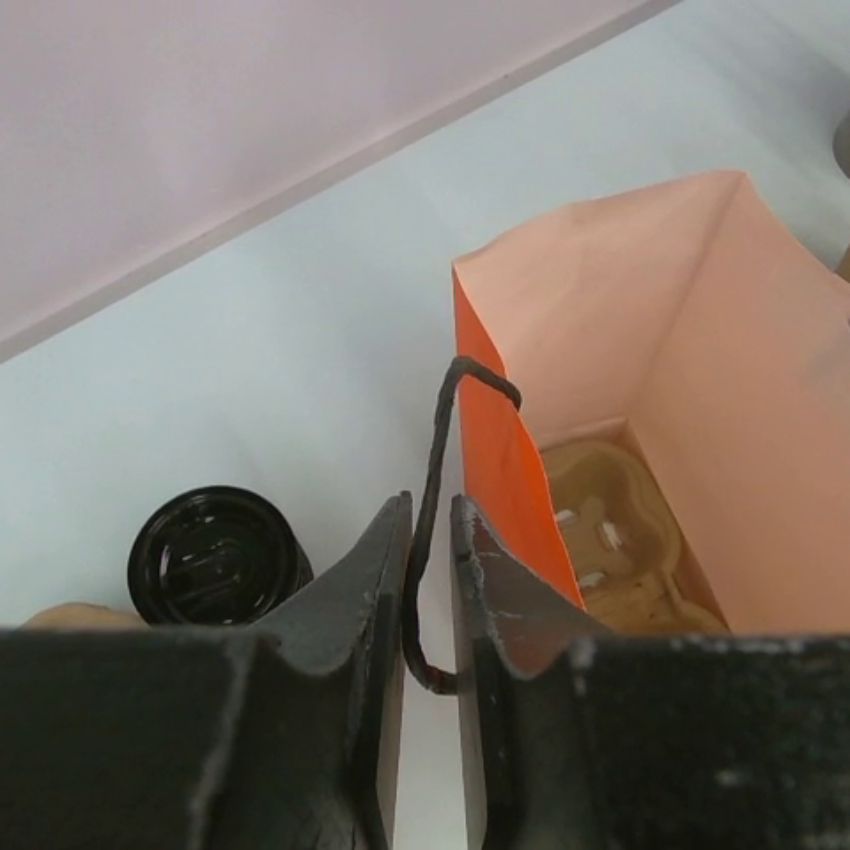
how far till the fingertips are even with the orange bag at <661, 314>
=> about 15 cm
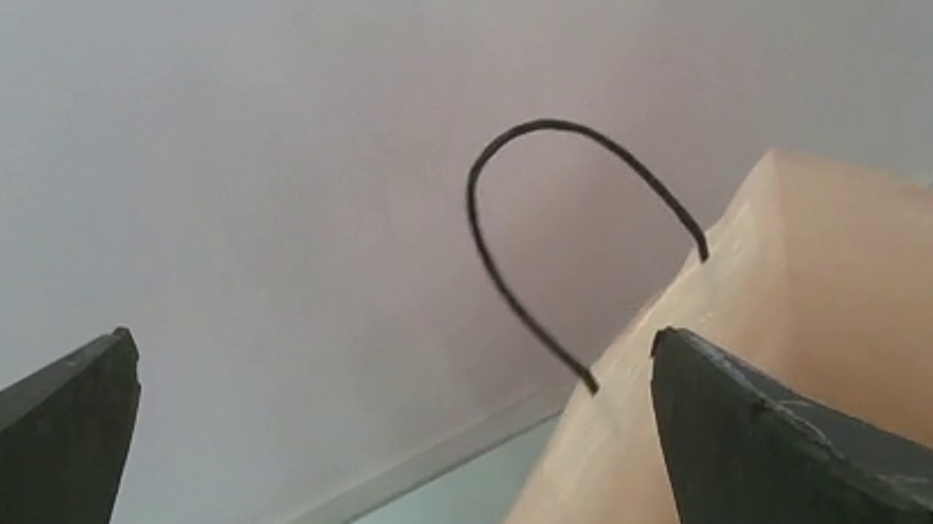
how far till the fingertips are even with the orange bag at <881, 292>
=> about 16 cm
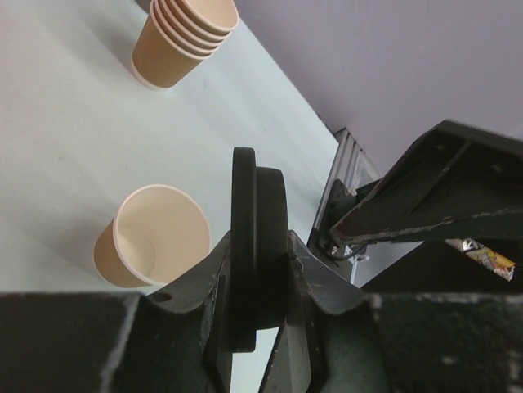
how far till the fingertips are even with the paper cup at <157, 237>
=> about 10 cm
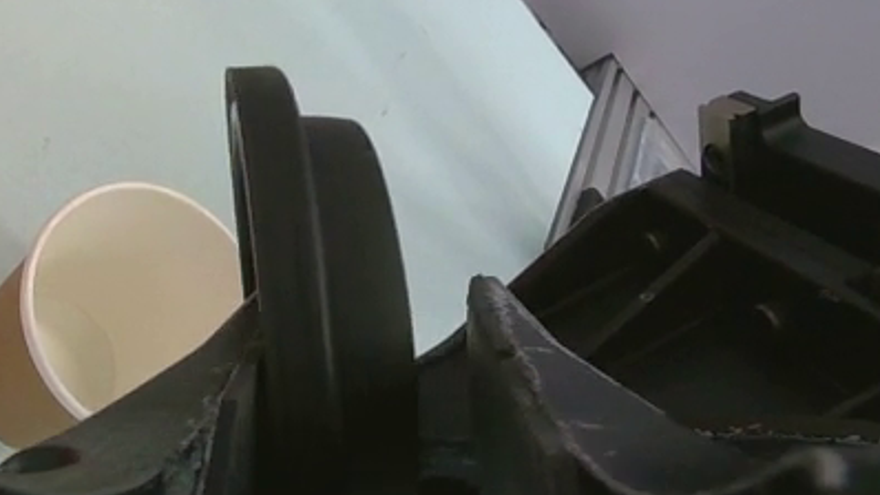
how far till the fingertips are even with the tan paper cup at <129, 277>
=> about 11 cm
